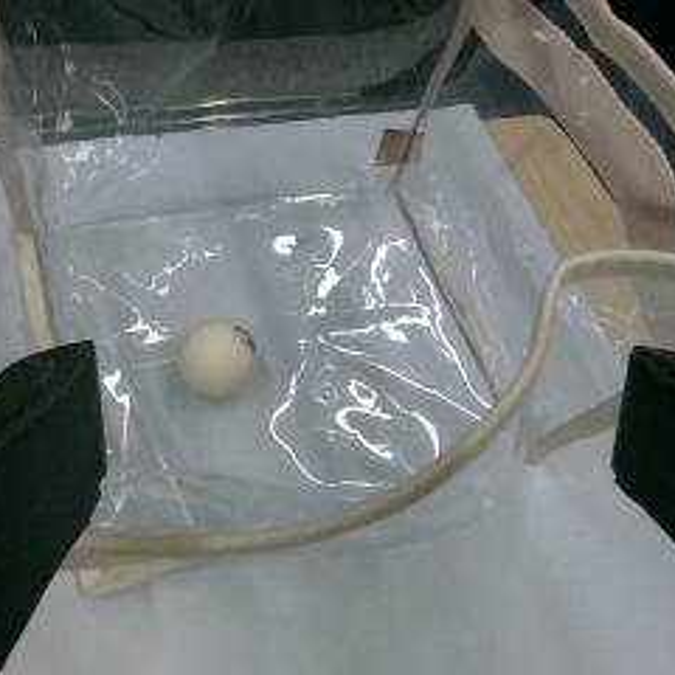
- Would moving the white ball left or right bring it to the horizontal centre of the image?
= right
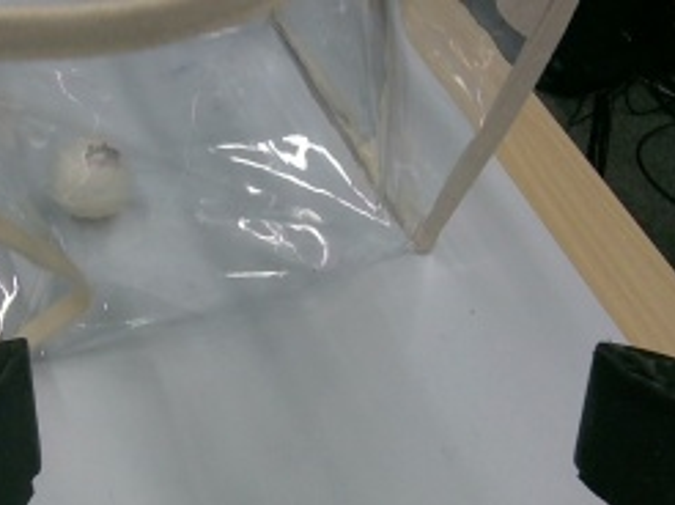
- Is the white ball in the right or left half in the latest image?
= left
